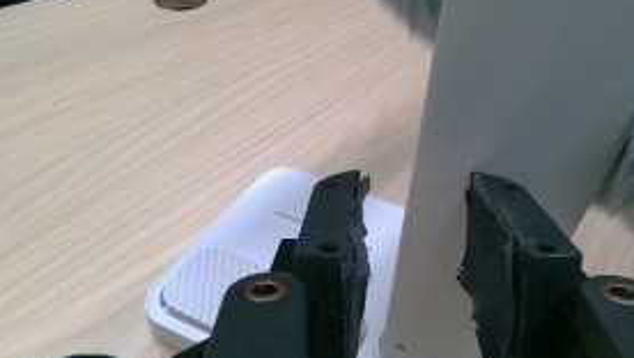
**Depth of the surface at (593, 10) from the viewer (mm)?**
74 mm.

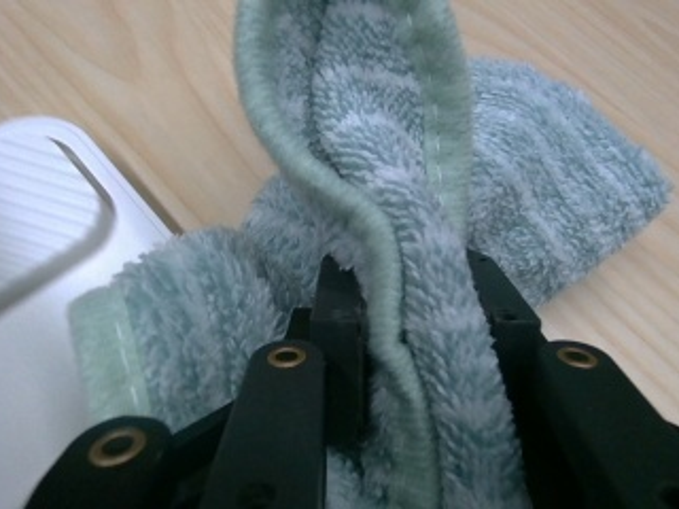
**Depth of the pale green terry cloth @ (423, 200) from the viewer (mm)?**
65 mm.

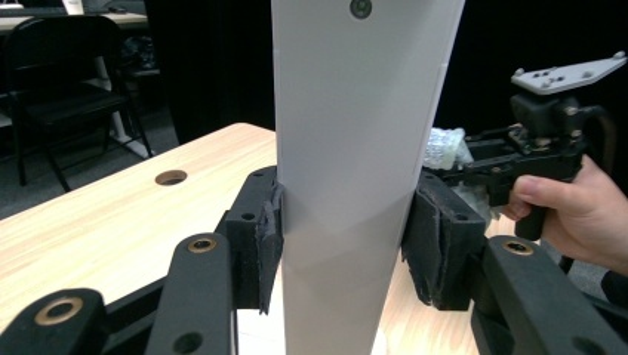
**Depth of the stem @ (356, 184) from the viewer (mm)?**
88 mm.

